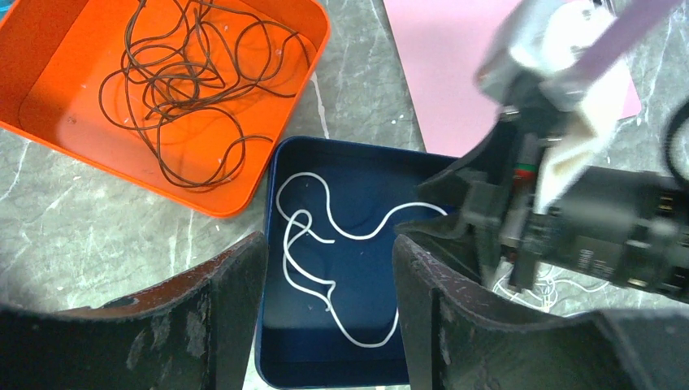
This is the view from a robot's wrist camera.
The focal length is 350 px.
Which way, left or right, should the orange tray near (61, 34) be pushed, as seen from the camera, to bring it to the middle of the picture? right
If this photo were mirrored side-to-side, on which side of centre would the orange tray near (61, 34) be: right or left? right
